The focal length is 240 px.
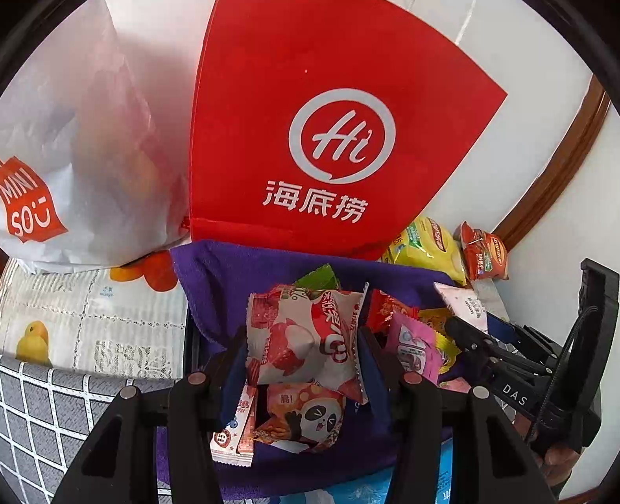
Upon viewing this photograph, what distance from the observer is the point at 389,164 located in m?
0.192

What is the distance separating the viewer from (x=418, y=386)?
6.8 cm

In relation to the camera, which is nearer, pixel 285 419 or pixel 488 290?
pixel 285 419

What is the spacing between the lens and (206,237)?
0.224 meters

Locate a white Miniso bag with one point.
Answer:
(72, 154)

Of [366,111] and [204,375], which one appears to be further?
[366,111]

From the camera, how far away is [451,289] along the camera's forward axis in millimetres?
210

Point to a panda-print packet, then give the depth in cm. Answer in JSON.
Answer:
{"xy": [308, 418], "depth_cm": 12.6}

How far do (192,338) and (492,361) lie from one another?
21.6 cm

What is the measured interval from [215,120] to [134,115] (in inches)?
3.05

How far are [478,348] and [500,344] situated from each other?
0.020 m

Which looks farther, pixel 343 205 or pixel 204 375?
pixel 343 205

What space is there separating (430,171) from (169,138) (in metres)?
0.261

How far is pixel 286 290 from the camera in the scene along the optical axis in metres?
0.123

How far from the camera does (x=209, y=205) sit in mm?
201

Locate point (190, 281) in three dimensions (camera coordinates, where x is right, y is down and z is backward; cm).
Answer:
(-9.8, 2.3, -18.0)

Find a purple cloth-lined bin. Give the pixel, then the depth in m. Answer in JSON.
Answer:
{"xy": [229, 280], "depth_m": 0.215}

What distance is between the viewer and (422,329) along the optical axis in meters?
0.189

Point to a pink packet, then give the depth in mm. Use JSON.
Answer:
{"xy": [410, 343], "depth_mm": 171}

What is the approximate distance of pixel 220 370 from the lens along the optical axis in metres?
0.077

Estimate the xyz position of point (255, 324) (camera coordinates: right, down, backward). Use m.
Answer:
(-0.026, 0.034, -0.108)
